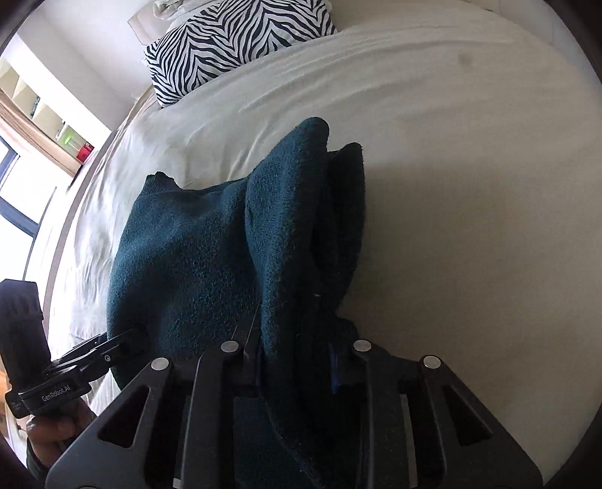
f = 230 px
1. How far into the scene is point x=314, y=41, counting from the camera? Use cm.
38.1
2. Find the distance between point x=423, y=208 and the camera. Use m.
0.151
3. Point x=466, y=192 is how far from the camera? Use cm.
14.0
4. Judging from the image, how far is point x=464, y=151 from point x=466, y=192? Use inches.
1.8
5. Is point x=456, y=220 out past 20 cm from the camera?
No.
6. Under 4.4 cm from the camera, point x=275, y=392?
No.
